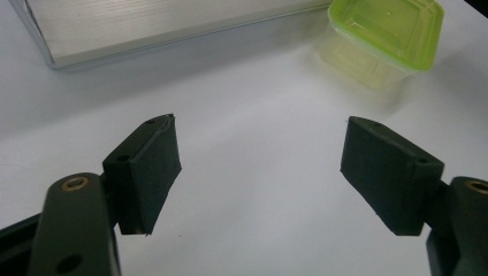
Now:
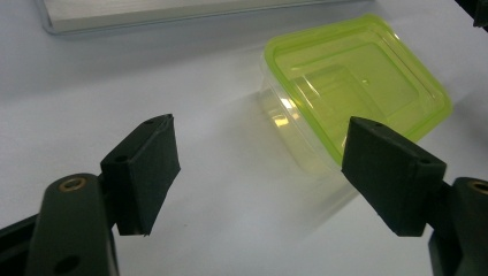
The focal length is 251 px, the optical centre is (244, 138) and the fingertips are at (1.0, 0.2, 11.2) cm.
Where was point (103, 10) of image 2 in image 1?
[99, 44]
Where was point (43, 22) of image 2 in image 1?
[46, 59]
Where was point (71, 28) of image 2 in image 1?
[71, 62]
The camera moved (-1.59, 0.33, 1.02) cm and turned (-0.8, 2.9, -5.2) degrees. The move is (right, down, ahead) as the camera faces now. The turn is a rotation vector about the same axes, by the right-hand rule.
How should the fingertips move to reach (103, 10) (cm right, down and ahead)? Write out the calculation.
In image 1: (99, 44)
Lens distortion: small
Without the rotation = (99, 44) rotated by (0.8, -2.9, 5.2) degrees = (90, 23)
Disparity in x = 90 − 103 = -13 px
Pixels from centre = 90 − 244 = -154 px
Depth = (focal length × move right − pixels from centre × move ahead) ÷ disparity = (251 × (-1.59) − (-154) × 1.02) ÷ (-13) = (-399.09 − (-157.08)) ÷ (-13) = -242.01 ÷ (-13) = 18.6 cm
Right of the camera ≈ -10.6 cm
Down from the camera ≈ -9.6 cm
Offset = (right, down, depth) − fingertips = (-10.6, -9.6, 18.6) − (1.0, 0.2, 11.2) = (-11.6, -9.8, 7.4) cm
Between the fingers? no
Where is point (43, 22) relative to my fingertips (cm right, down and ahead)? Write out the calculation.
In image 1: (46, 59)
Lens distortion: small
Without the rotation = (46, 59) rotated by (0.8, -2.9, 5.2) degrees = (32, 33)
Disparity in x = 32 − 43 = -11 px
Pixels from centre = 32 − 244 = -212 px
Depth = (focal length × move right − pixels from centre × move ahead) ÷ disparity = (251 × (-1.59) − (-212) × 1.02) ÷ (-11) = (-399.09 − (-216.24)) ÷ (-11) = -182.85 ÷ (-11) = 16.6 cm
Right of the camera ≈ -13.5 cm
Down from the camera ≈ -7.8 cm
Offset = (right, down, depth) − fingertips = (-13.5, -7.8, 16.6) − (1.0, 0.2, 11.2) = (-14.5, -8.0, 5.4) cm
Between the fingers? no
